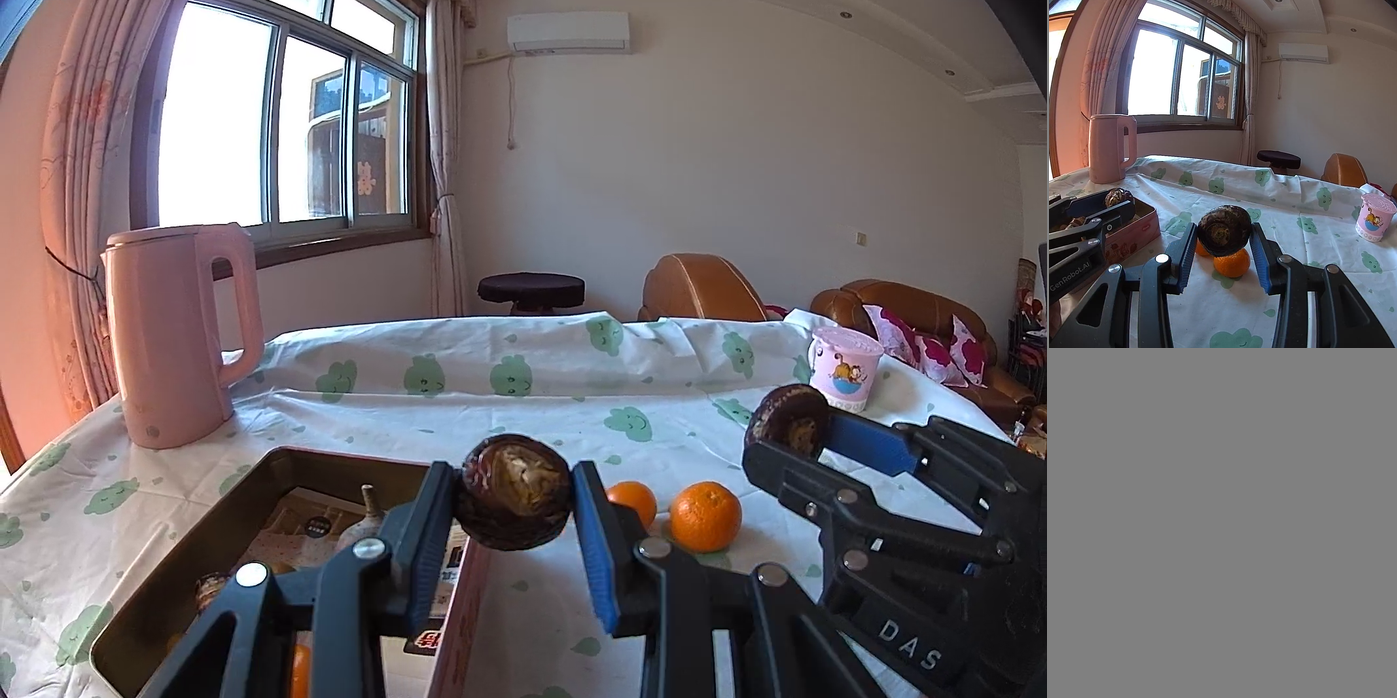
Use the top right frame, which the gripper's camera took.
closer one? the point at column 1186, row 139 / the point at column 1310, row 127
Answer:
The point at column 1186, row 139
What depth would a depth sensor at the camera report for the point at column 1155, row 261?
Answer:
0.2 feet
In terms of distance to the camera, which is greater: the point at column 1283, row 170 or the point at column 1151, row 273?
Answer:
The point at column 1283, row 170
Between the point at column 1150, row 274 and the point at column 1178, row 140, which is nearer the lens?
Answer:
The point at column 1150, row 274
